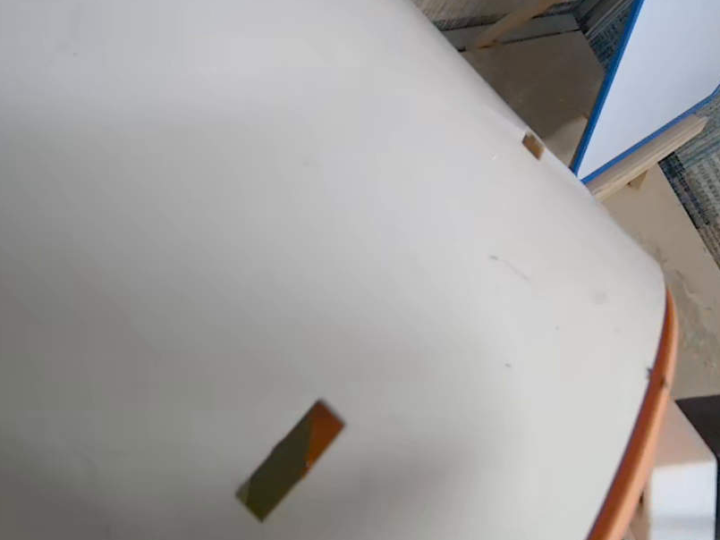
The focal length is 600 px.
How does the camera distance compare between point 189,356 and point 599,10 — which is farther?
point 599,10

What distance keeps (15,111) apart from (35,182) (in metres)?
0.018

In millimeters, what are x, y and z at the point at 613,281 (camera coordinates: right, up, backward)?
(69, -3, -158)

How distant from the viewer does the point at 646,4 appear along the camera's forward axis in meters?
0.343

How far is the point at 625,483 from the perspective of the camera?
134 millimetres

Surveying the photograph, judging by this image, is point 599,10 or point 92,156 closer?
point 92,156

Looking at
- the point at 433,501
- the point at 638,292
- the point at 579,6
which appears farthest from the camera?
the point at 579,6

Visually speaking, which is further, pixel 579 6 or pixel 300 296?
pixel 579 6

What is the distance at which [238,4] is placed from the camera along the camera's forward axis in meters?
0.166

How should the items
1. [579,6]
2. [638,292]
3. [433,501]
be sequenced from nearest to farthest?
[433,501], [638,292], [579,6]

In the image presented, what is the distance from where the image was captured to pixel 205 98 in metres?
0.156

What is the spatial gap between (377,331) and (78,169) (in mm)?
79

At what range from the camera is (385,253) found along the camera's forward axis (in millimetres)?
149

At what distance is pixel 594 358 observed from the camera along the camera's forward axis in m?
0.145

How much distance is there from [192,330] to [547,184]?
10.3 cm

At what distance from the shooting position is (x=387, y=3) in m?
0.189

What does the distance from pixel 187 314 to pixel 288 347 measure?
2.4cm

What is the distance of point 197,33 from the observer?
0.161 metres

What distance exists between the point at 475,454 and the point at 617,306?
54 millimetres

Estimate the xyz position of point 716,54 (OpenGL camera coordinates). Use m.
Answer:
(0.323, 0.183, -0.504)

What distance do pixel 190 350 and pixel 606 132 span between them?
14.39 inches

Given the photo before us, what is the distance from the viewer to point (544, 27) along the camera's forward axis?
2.132ft

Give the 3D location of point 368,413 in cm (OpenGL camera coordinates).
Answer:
(0.3, -3.1, -14.0)
